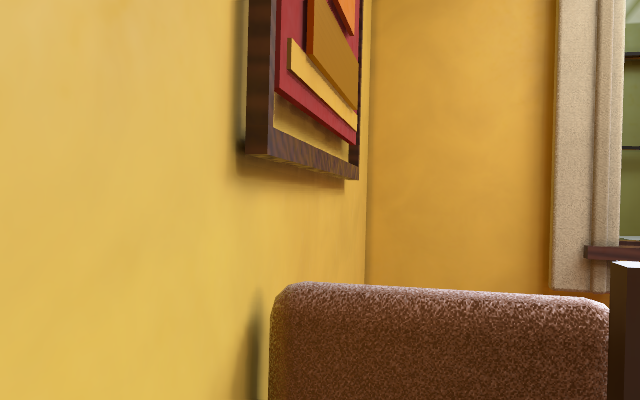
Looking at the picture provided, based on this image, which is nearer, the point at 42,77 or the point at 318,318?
the point at 42,77

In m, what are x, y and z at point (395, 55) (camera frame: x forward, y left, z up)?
(2.850, -0.404, 0.773)

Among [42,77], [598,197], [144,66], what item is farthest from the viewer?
[598,197]

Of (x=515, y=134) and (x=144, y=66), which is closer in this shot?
(x=144, y=66)

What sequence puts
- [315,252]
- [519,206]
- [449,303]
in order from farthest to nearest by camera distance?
[519,206]
[315,252]
[449,303]

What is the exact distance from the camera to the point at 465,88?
2777 mm

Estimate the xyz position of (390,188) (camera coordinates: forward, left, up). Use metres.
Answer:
(2.855, -0.378, 0.062)

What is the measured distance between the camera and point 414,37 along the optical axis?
2.830m

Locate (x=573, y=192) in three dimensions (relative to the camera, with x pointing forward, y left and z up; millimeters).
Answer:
(2551, -1214, 36)

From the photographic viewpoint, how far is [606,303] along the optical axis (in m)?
2.641

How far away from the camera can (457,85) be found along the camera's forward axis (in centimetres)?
278.5

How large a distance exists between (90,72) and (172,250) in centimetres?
26.5

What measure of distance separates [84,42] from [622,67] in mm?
2634

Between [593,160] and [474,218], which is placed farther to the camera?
[474,218]

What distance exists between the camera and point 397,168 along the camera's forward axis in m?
2.847

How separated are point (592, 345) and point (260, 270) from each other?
611mm

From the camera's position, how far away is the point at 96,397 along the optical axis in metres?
0.549

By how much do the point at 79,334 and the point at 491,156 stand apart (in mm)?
2522

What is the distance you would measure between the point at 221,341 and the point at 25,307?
18.31 inches

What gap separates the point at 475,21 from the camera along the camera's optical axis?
276.7cm

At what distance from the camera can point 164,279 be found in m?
0.685

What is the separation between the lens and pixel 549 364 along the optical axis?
884mm

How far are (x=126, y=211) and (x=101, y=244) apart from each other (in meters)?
0.056
